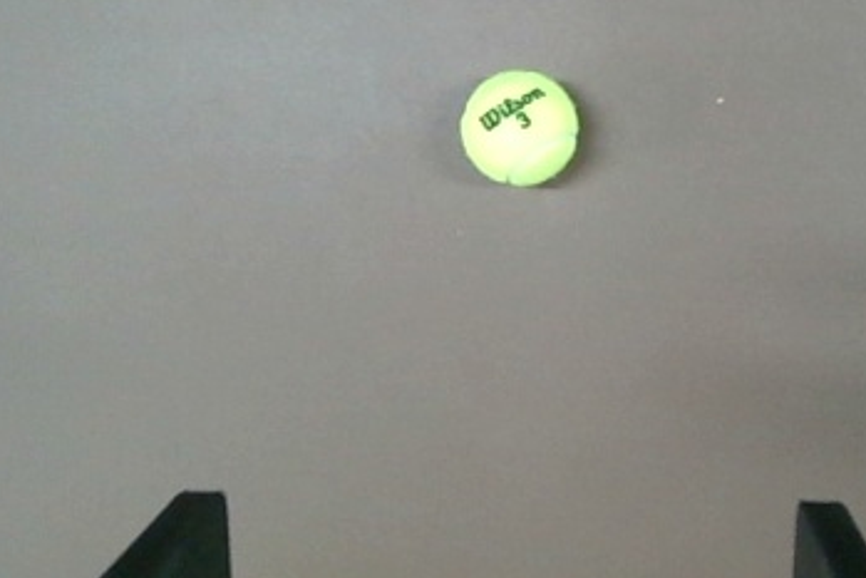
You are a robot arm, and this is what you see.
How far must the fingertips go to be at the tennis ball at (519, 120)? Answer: 0.398 metres.
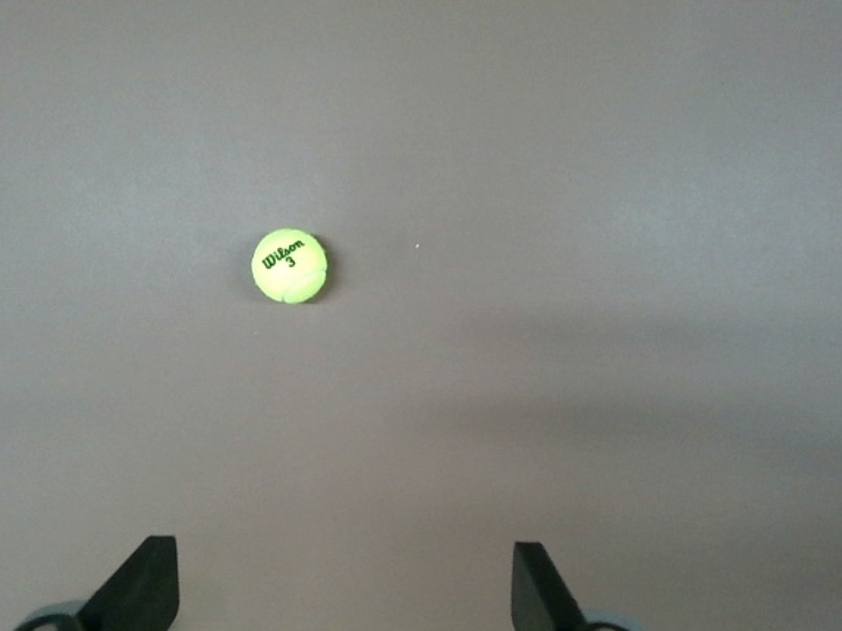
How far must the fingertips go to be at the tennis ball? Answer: 0.377 metres.
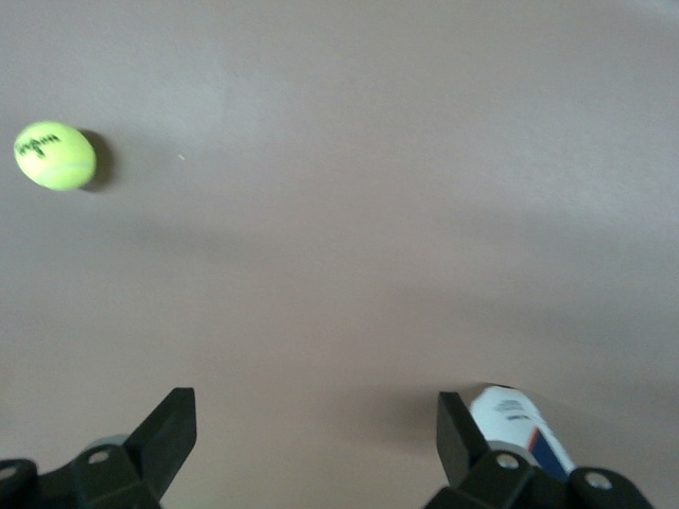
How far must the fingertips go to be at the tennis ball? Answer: 0.400 metres.
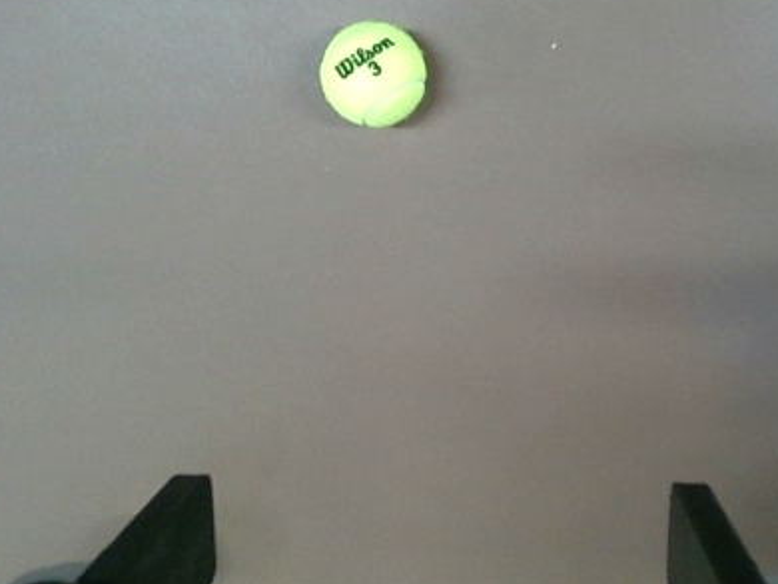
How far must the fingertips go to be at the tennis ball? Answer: 0.367 metres.
